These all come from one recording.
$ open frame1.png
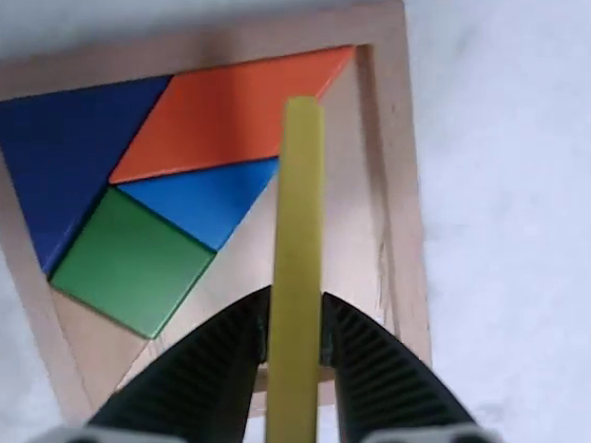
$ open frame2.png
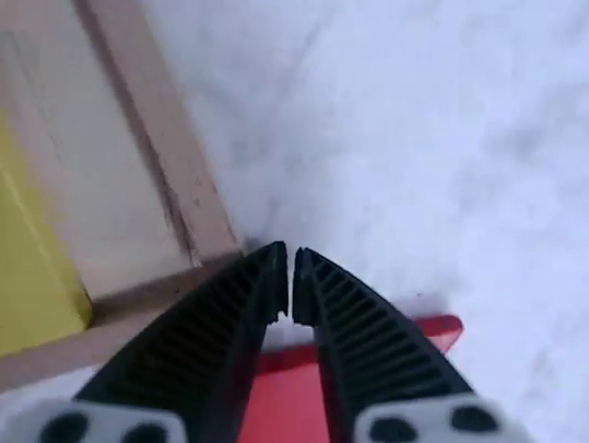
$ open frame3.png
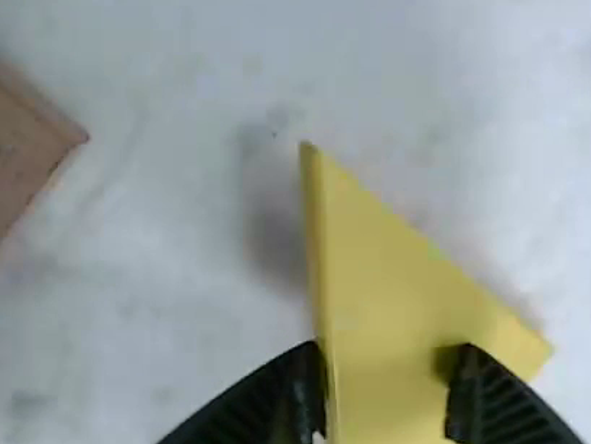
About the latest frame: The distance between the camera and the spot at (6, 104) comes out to 12.4 centimetres.
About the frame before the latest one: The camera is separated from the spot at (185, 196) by 13.6 centimetres.
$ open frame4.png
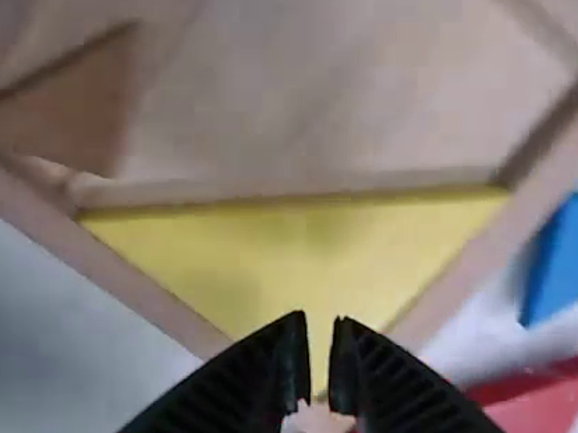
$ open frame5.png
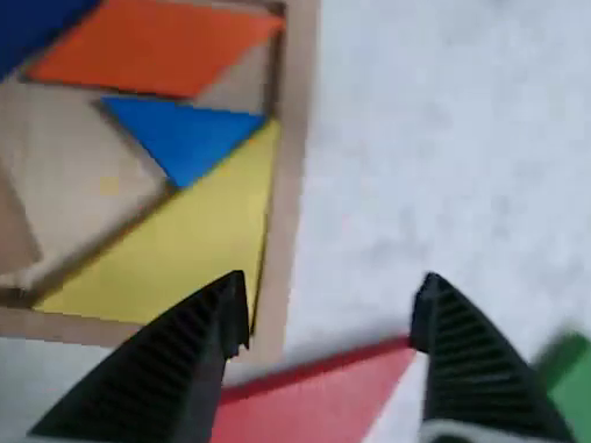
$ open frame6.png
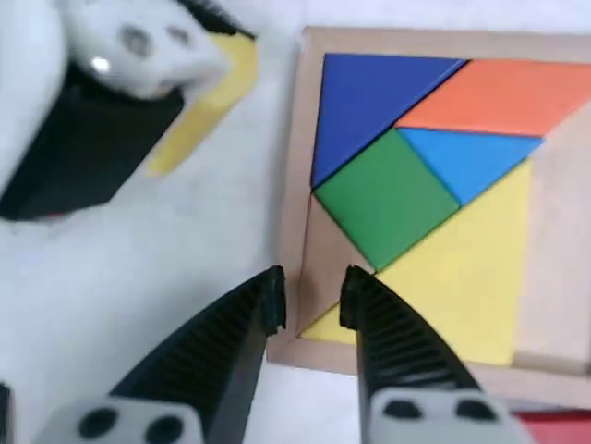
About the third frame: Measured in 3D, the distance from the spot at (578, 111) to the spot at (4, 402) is 13.9 centimetres.
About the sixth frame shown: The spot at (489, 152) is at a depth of 15.5 centimetres.
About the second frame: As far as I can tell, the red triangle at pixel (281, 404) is 15.6 centimetres from the camera.
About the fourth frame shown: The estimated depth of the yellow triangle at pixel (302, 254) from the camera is 14.9 centimetres.
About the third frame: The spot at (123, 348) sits 14.6 centimetres from the camera.
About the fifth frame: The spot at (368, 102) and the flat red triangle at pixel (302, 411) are 10.6 centimetres apart.
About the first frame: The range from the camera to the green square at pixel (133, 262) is 14.9 centimetres.
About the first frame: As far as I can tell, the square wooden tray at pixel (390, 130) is 14.5 centimetres from the camera.
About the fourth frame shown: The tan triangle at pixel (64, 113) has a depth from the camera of 14.4 centimetres.
